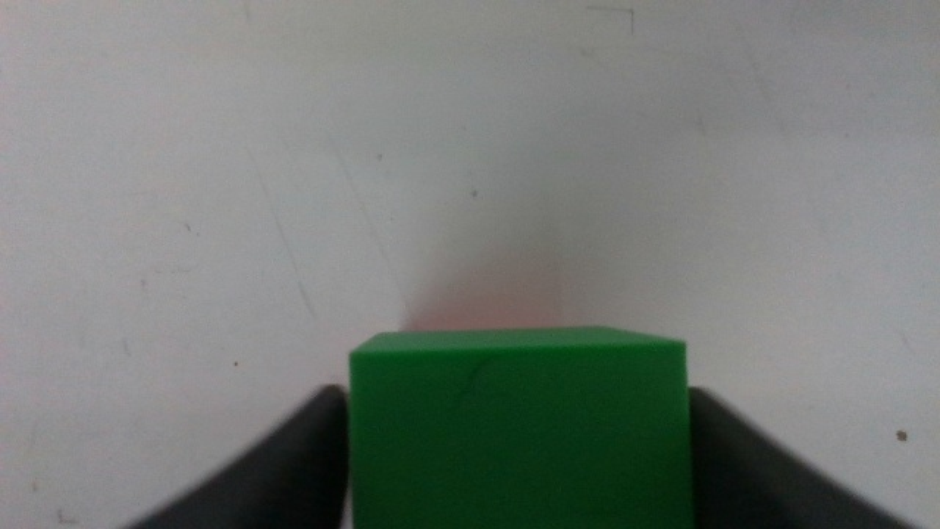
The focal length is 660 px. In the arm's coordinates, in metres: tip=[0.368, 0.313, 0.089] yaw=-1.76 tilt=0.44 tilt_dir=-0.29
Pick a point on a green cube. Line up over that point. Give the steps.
Green cube: pixel (517, 428)
Where the gripper would land: (507, 440)
Error right in the image ≈ 0.000 m
Error up in the image ≈ 0.004 m
Image right, in the arm's axes = (cos(yaw), sin(yaw)) = (cos(-1.76), sin(-1.76)) = (-0.188, -0.982)
Image up, in the arm's axes = (-sin(yaw), cos(yaw)) = (0.982, -0.188)
Move = error right × image right + error up × image up = 0.000 × (-0.188, -0.982) + 0.004 × (0.982, -0.188) = (0.004, -0.001) m
Target = tip + move = (0.368, 0.313) + (0.004, -0.001) = (0.372, 0.312) m
Length of the move = √(0.004² + (-0.001)²) = 0.004 m
Lined up already (within 0.02 m)? 0.004 < 0.02, so yes
